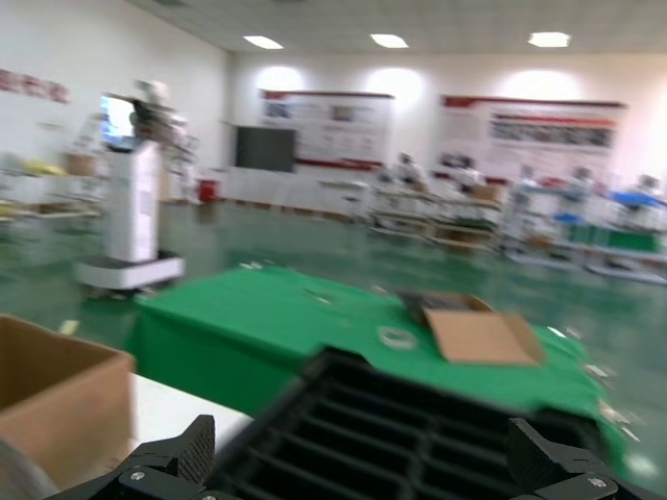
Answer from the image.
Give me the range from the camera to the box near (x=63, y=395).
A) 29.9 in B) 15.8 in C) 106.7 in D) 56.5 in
B) 15.8 in
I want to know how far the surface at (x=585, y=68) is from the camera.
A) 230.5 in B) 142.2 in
A) 230.5 in
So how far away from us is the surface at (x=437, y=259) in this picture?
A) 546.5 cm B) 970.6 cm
A) 546.5 cm
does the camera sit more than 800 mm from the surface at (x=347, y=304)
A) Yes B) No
A) Yes
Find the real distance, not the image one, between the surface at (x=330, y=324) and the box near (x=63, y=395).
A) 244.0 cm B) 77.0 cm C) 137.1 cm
B) 77.0 cm
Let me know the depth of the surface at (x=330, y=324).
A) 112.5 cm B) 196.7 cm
A) 112.5 cm
